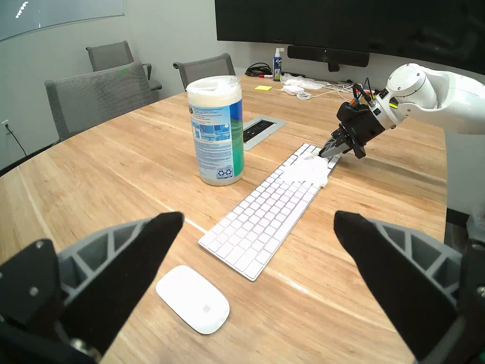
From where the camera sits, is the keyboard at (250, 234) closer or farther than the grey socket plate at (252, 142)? closer
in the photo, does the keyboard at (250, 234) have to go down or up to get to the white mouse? down
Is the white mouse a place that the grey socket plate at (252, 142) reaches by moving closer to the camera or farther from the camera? closer
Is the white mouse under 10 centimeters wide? yes
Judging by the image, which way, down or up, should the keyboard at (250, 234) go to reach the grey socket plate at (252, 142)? up
